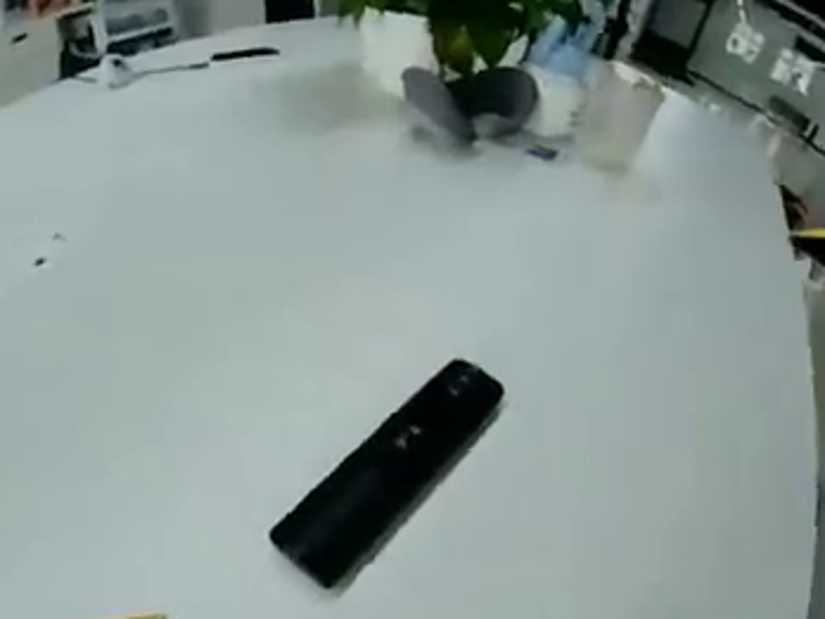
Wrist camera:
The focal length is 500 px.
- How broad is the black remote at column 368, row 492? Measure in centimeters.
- 3.7 centimeters
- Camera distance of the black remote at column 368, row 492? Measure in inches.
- 9.1 inches
